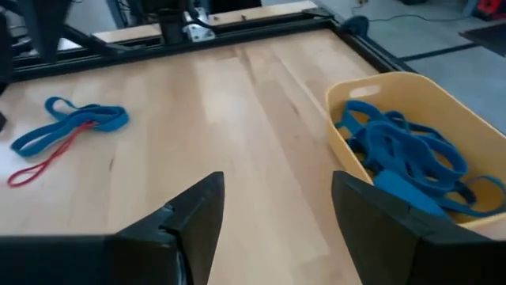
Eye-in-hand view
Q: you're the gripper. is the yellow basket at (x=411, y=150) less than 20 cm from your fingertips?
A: Nope
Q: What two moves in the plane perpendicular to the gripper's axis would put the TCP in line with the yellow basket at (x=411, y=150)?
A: Right 16.9 cm; down 5.6 cm
